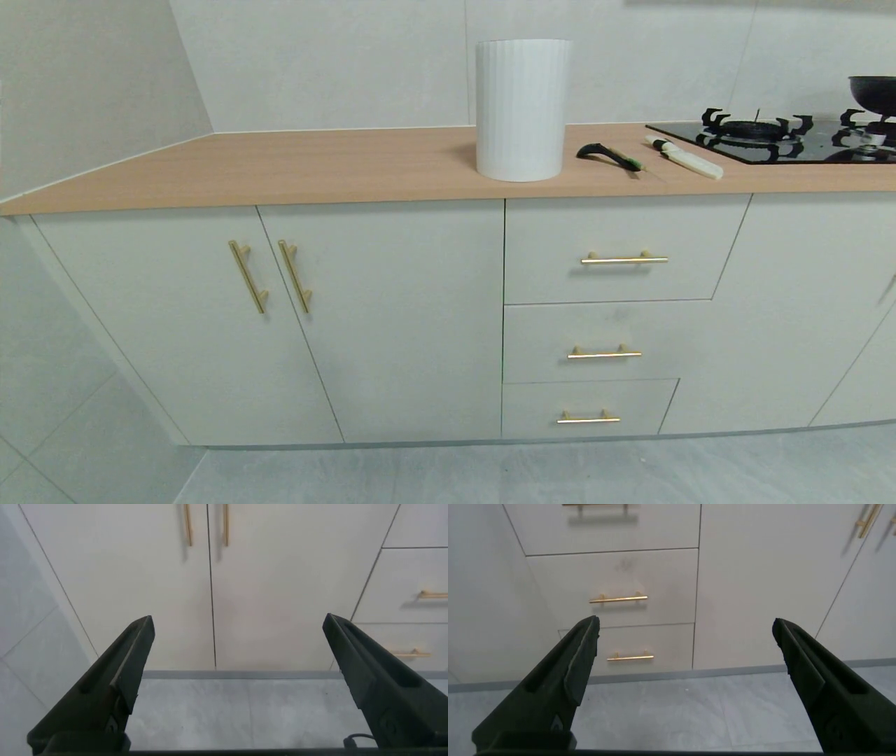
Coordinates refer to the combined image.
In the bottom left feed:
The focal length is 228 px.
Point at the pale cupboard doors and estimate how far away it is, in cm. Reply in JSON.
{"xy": [280, 588], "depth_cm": 60.5}
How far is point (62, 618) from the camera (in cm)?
65.0
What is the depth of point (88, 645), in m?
0.730
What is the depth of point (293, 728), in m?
0.753
